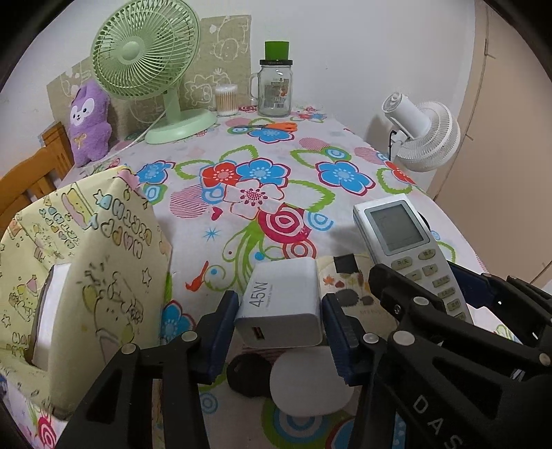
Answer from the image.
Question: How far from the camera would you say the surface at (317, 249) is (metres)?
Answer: About 0.192 m.

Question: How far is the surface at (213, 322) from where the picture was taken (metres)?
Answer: Estimated at 0.088 m.

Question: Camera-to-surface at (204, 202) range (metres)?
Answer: Close to 0.229 m.

